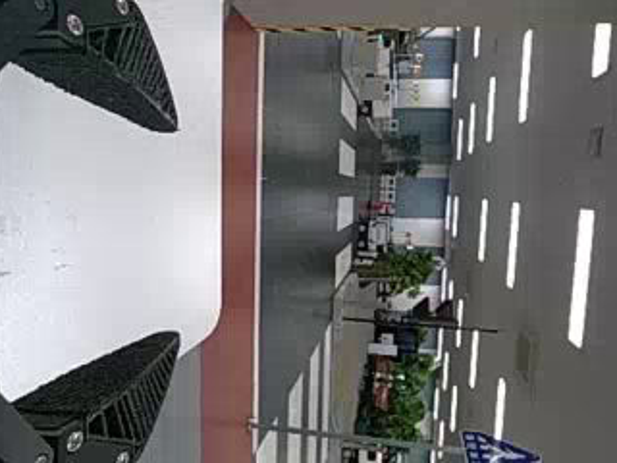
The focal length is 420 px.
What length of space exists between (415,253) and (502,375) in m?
3.78

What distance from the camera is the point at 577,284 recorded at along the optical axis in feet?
11.98

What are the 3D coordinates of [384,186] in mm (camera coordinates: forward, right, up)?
(13350, 2471, 1460)

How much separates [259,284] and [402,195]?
1062.7 cm

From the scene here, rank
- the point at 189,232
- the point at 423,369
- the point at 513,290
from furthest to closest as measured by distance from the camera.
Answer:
1. the point at 423,369
2. the point at 513,290
3. the point at 189,232

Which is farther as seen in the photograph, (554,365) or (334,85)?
(334,85)

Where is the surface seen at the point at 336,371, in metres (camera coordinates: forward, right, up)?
(7.042, 0.483, -2.356)

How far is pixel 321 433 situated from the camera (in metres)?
3.00

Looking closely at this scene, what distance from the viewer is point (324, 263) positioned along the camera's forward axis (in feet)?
19.26

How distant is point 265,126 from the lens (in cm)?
332.2

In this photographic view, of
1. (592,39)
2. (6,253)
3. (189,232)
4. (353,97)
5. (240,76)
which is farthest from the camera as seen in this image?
(353,97)

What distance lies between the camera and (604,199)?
3.31 metres

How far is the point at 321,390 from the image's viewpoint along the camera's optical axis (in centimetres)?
579.0

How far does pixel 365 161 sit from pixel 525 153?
4.78 m

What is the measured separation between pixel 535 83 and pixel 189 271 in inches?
242.89

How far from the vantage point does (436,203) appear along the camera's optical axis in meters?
12.93

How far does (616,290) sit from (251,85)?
3.16 metres

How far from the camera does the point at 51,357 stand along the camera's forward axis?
1.056 ft

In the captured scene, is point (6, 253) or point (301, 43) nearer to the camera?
point (6, 253)

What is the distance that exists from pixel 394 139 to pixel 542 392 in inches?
387.10

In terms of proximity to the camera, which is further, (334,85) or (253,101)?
(334,85)

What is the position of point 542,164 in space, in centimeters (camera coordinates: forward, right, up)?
(493.0, 289.3, 82.2)

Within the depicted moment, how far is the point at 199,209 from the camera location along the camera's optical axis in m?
0.52
